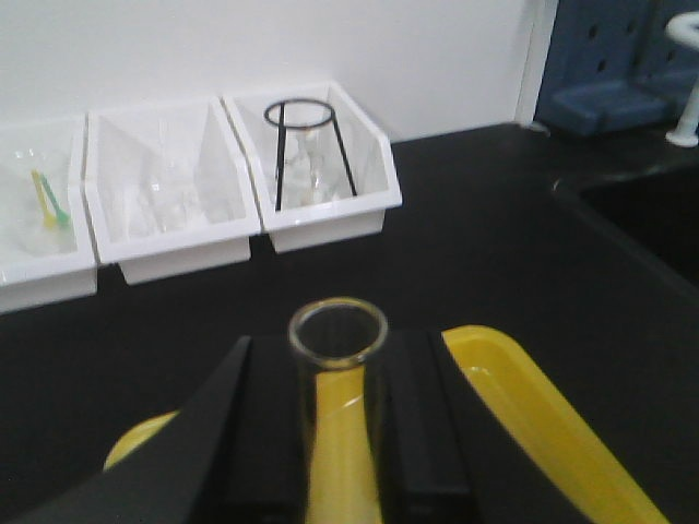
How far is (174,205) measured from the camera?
67.2 cm

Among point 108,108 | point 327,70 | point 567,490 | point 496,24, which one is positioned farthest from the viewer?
point 496,24

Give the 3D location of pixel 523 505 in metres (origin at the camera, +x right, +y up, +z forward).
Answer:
(0.023, -0.032, 0.066)

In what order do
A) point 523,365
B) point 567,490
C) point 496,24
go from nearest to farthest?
1. point 567,490
2. point 523,365
3. point 496,24

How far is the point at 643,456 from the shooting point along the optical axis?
413 millimetres

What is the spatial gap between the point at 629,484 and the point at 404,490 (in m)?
0.366

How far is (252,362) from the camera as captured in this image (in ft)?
0.332

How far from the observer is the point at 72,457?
414mm

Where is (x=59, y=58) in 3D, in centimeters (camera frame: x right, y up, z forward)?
(-31.0, 20.2, 60.8)

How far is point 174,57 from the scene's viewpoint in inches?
25.55

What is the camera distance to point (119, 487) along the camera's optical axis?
6.6cm

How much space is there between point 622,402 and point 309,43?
0.532 meters

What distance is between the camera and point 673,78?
880mm

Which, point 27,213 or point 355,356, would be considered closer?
point 355,356

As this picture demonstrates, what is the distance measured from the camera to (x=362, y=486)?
0.222 m

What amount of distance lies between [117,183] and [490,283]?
433mm

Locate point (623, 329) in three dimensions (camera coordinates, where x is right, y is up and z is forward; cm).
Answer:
(26.9, -8.5, 51.5)

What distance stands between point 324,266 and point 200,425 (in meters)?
0.508

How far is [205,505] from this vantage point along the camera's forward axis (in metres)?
0.066

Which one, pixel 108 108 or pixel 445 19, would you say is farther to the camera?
pixel 445 19

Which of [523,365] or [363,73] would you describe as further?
[363,73]

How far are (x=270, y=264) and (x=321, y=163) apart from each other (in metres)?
0.150

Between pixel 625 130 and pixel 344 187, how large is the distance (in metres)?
0.474
